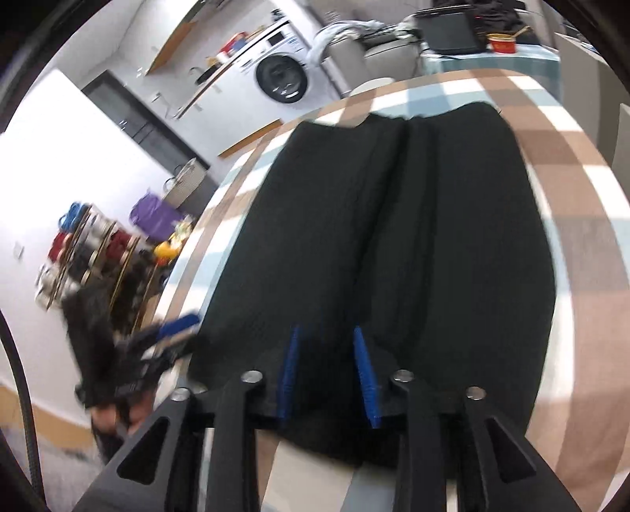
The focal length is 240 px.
| distance from camera to the point at <299, 419> | 0.12 m. |
| distance from camera to the point at <252, 111> | 2.04 m. |
| distance from camera to the point at <163, 232> | 1.47 m. |
| distance from camera to the point at <487, 319> | 0.12 m. |
| distance from camera to the point at <234, 116> | 2.13 m. |
